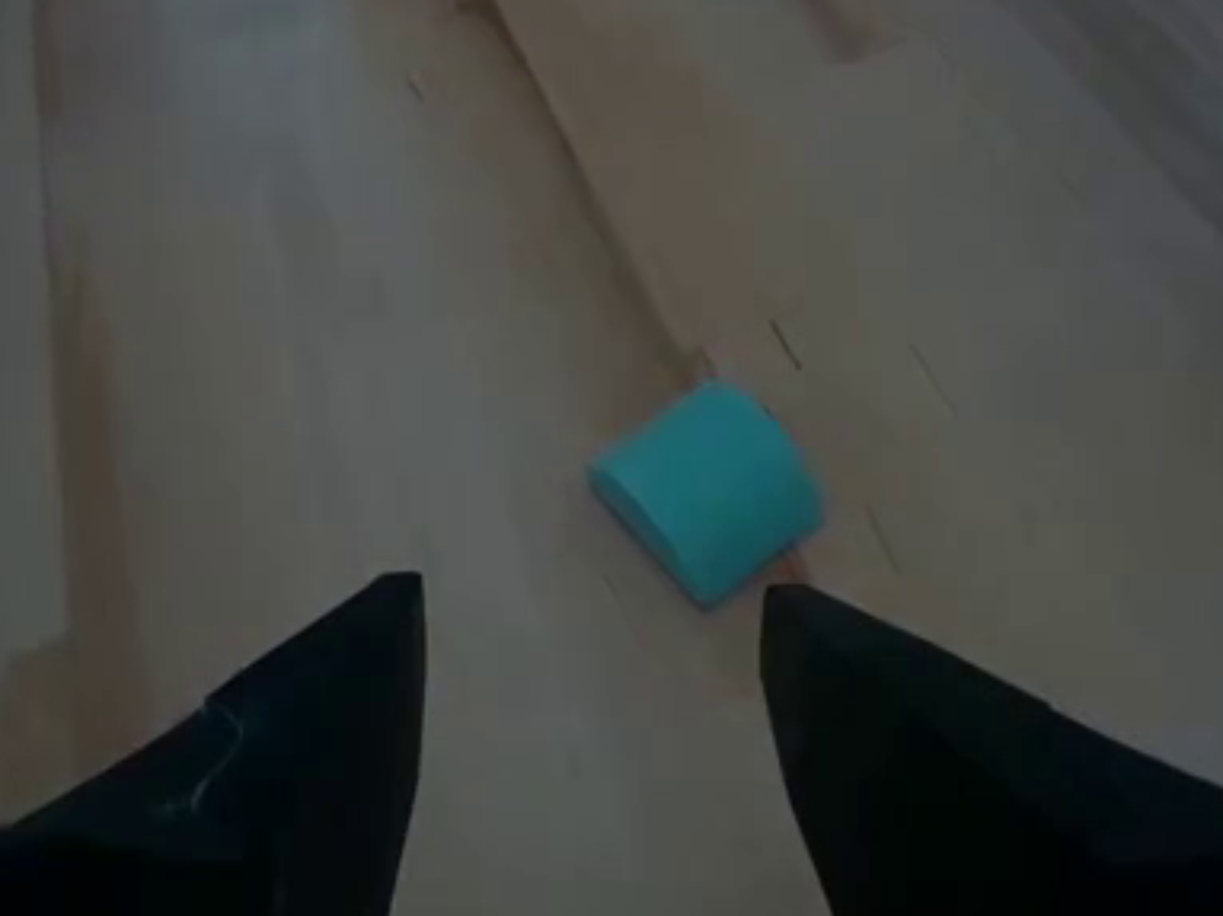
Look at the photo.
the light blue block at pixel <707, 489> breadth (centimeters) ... 3
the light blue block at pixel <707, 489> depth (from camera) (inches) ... 7
